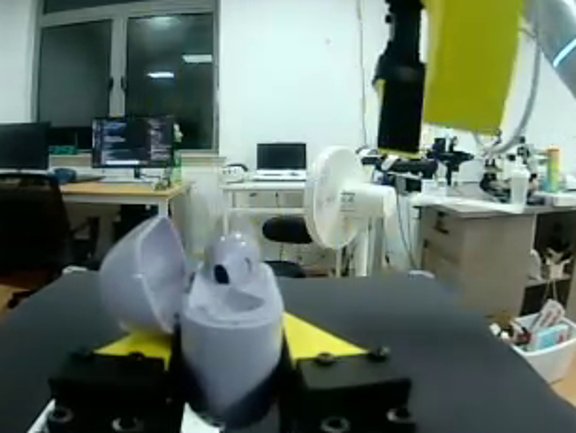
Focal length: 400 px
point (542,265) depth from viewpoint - 155 centimetres
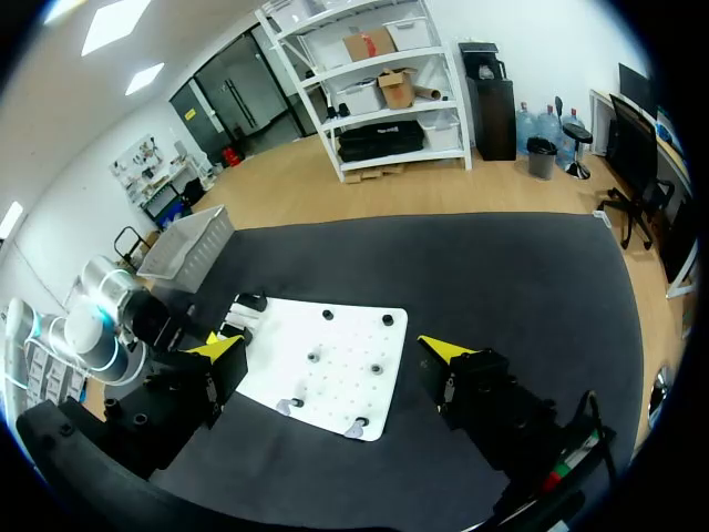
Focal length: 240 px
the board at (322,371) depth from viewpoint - 26 centimetres
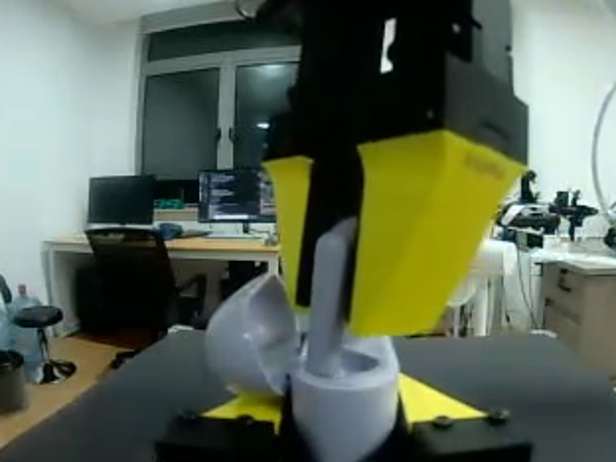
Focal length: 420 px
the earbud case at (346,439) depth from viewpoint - 8 centimetres
